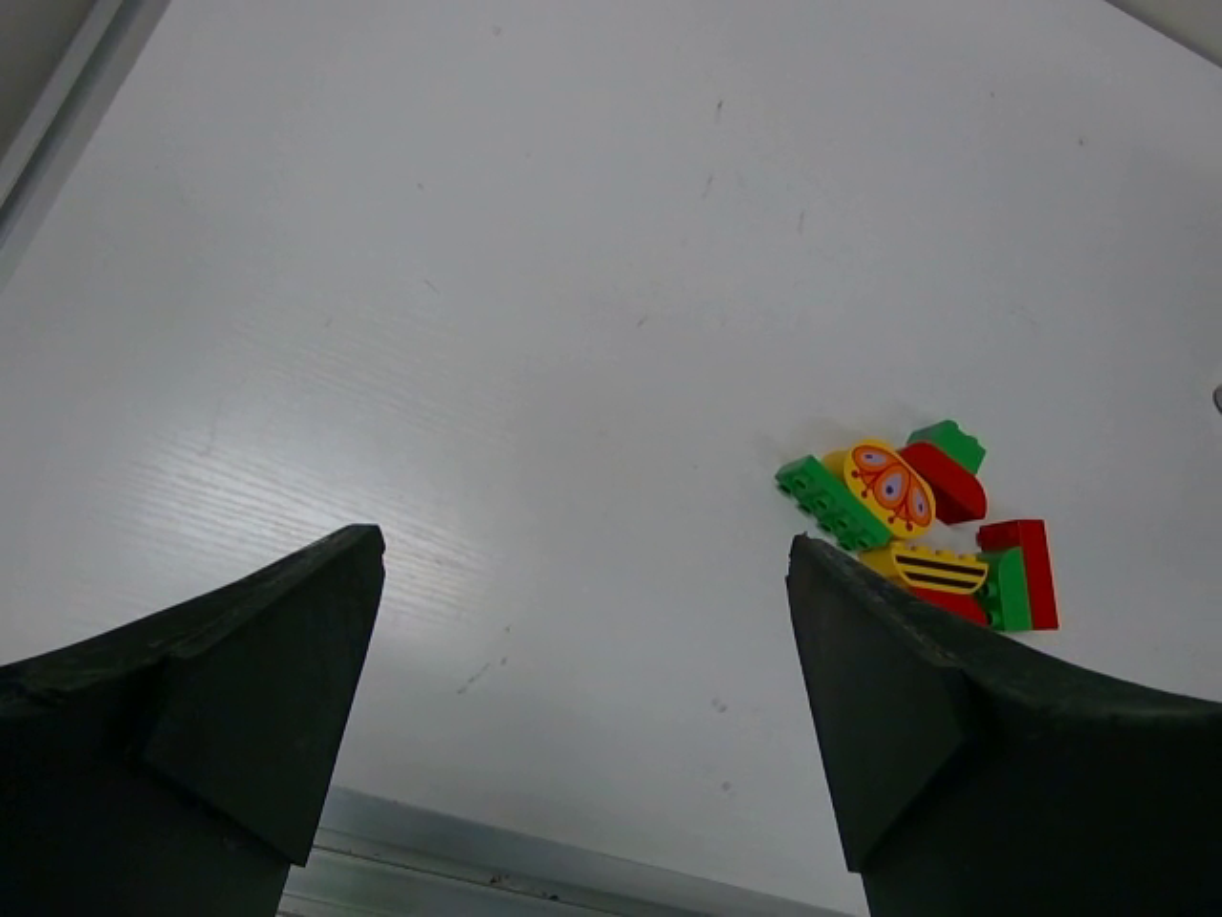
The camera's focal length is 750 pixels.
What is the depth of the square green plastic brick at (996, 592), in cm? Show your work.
Physical size ≈ 2.8 cm
Endpoints: (976, 595), (1025, 588)
Size in pixels = √((1025 - 976)² + (595 - 588)²) = 49 px
Distance from the camera = focal length × physical size / size in pixels = 750 × 2.8 / 49 = 42.9 cm
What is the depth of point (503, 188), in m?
0.414
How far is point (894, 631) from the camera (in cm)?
9.3
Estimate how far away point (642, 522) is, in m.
0.399
